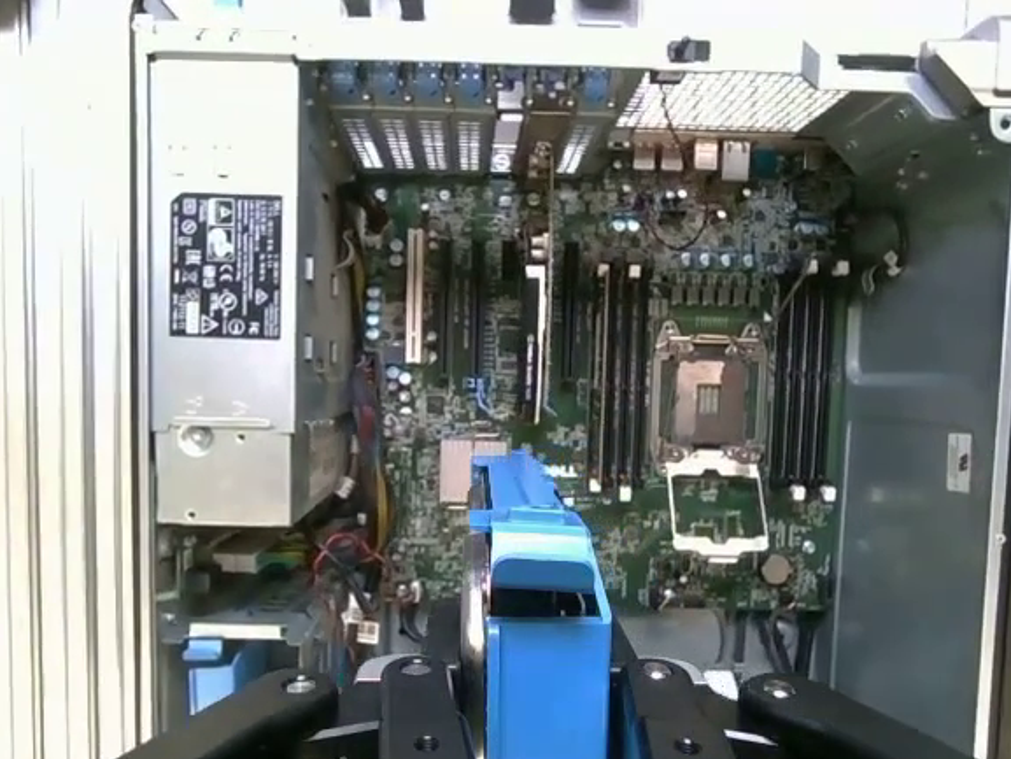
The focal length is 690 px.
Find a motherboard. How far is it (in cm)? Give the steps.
Location: (635, 325)
Edge pixels: (382, 374), (839, 381)
Apparent size = √((839 − 382)² + (381 − 374)²) = 457 px
True size ≈ 30.5 cm
Distance from the camera = focal length × true size ÷ apparent size = 690 × 30.5 ÷ 457 = 46.1 cm
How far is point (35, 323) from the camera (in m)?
0.477
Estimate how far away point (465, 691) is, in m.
0.123
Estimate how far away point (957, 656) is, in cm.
34.6
